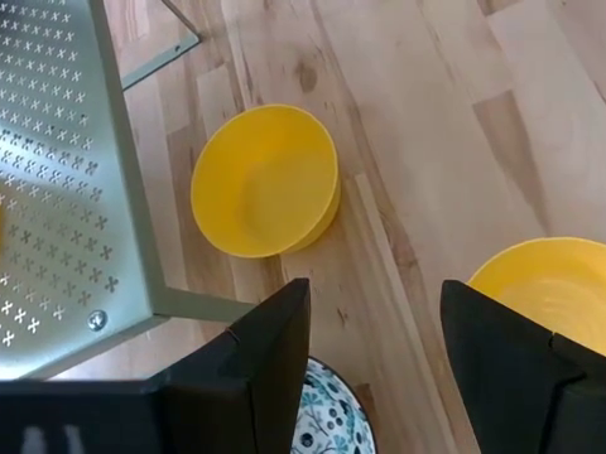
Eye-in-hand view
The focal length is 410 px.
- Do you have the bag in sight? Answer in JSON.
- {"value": false}
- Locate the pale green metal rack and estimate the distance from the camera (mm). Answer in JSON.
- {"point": [52, 240], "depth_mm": 199}
